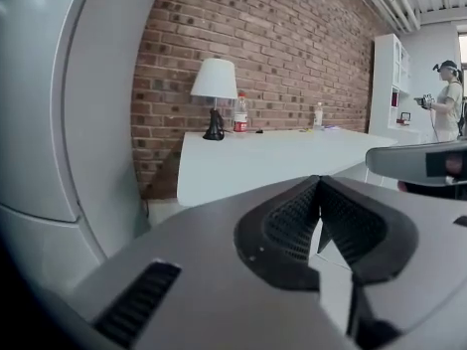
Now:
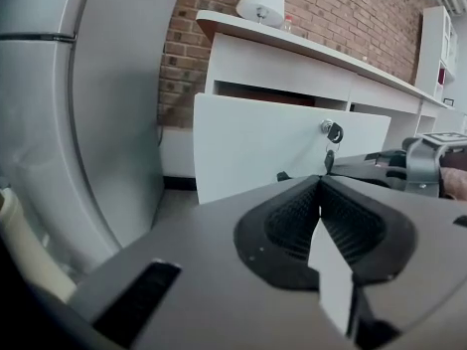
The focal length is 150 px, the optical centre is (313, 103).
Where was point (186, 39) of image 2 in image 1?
[149, 121]
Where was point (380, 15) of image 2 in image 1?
[332, 56]
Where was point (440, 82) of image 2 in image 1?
[394, 104]
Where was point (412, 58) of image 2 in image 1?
[366, 85]
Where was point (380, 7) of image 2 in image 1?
[331, 48]
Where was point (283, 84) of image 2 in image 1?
hidden
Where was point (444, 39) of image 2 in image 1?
[395, 65]
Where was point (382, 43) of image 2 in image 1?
[335, 82]
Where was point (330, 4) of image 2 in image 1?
[282, 59]
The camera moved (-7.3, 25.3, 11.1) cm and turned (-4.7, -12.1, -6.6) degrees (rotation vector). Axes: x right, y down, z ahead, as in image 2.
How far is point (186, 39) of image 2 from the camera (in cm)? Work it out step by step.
Same point in image 1: (149, 121)
Lens distortion: too large to triangulate
Estimated depth: about 53.9 cm
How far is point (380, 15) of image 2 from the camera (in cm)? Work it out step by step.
Same point in image 1: (332, 56)
Lens distortion: too large to triangulate
Estimated depth: about 110.7 cm
